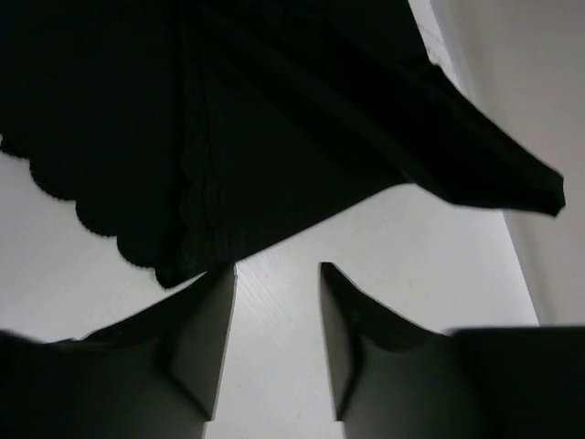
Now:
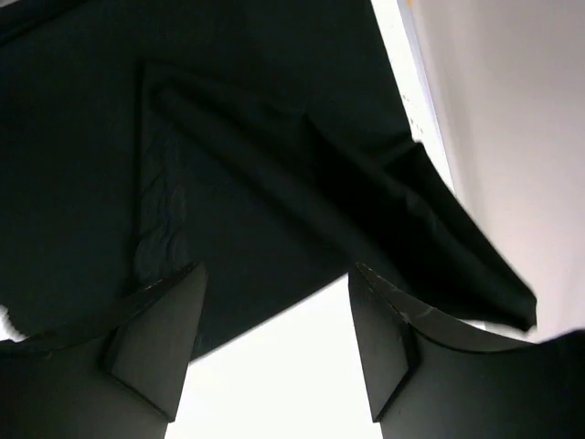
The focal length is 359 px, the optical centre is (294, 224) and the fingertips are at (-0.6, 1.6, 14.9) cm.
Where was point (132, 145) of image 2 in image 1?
[173, 57]
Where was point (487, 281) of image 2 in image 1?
[511, 160]
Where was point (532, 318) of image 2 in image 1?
[561, 197]
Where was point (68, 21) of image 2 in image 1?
out of view
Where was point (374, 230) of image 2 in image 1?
[398, 128]
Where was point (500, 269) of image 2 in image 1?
[520, 151]
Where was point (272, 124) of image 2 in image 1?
[297, 35]
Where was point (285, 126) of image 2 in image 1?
[309, 37]
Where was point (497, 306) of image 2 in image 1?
[526, 184]
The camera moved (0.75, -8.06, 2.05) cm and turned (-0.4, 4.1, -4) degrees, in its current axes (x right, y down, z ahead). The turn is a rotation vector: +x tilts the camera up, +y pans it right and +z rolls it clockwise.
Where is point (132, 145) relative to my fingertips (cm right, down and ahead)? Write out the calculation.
In image 1: (173, 57)
Lens distortion: small
With the camera's turn undone = (173, 57) rotated by (0.4, -4.1, 4) degrees = (156, 40)
Disparity in y = 40 − 145 = -105 px
Pixels from centre = 40 − 224 = -184 px
Depth = (focal length × move down − pixels from centre × move ahead) / disparity = (359 × (-8.06) − (-184) × 2.05) / (-105) = (-2893.54 − (-377.2)) / (-105) = -2516.34 / (-105) = 24.0 cm
Right of the camera = (x − centre x) × depth / focal length = (132 − 294) × 24.0 / 359 = -10.8 cm
Down from the camera = (y − centre y) × depth / focal length = (145 − 224) × 24.0 / 359 = -5.3 cm
Offset = (right, down, depth) − fingertips = (-10.8, -5.3, 24.0) − (-0.6, 1.6, 14.9) = (-10.2, -6.9, 9.1) cm
Between the fingers? no
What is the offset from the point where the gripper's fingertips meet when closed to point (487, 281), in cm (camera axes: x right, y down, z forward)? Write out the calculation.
In image 1: (511, 160)
Lens distortion: small
With the camera's turn undone = (511, 160) rotated by (0.4, -4.1, 4) degrees = (481, 174)
Disparity in y = 174 − 281 = -107 px
Pixels from centre = 174 − 224 = -50 px
Depth = (focal length × move down − pixels from centre × move ahead) / disparity = (359 × (-8.06) − (-50) × 2.05) / (-107) = (-2893.54 − (-102.5)) / (-107) = -2791.04 / (-107) = 26.1 cm
Right of the camera ≈ 14.2 cm
Down from the camera ≈ 4.1 cm
Offset = (right, down, depth) − fingertips = (14.2, 4.1, 26.1) − (-0.6, 1.6, 14.9) = (14.8, 2.5, 11.2) cm
Between the fingers? no
